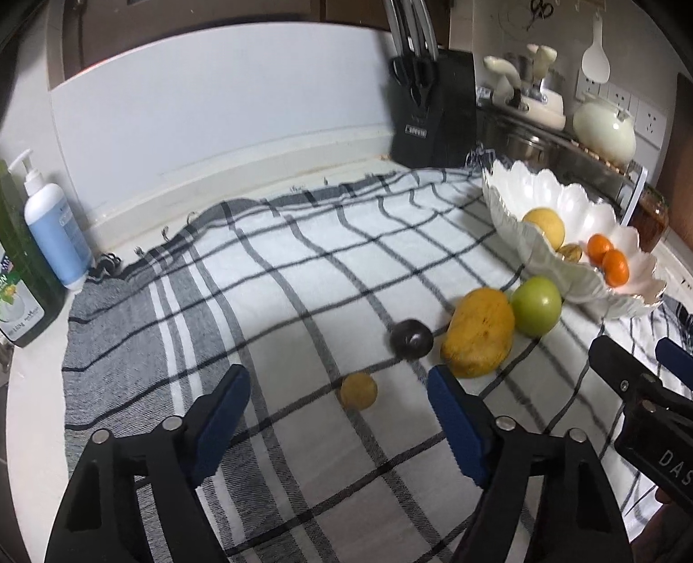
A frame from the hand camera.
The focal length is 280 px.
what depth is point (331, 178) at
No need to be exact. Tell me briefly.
Point (331, 178) sits 0.39 m from the camera.

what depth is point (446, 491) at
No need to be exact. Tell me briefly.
Point (446, 491) sits 0.12 m from the camera.

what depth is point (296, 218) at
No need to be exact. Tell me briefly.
Point (296, 218) sits 0.30 m from the camera.

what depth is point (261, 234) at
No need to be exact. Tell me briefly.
Point (261, 234) sits 0.28 m from the camera.

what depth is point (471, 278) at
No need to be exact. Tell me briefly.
Point (471, 278) sits 0.25 m from the camera.

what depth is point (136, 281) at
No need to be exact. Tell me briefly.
Point (136, 281) sits 0.22 m from the camera.

